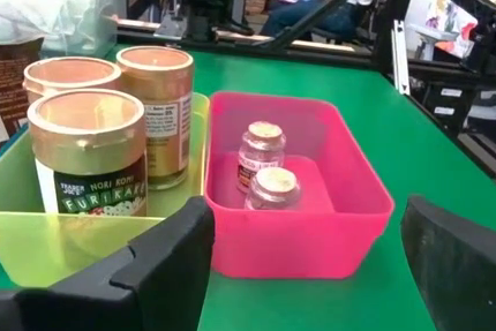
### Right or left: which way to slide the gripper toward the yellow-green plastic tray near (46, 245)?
left

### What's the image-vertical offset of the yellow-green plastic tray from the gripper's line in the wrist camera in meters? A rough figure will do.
0.07 down

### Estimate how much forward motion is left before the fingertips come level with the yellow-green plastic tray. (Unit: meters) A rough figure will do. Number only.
0.09

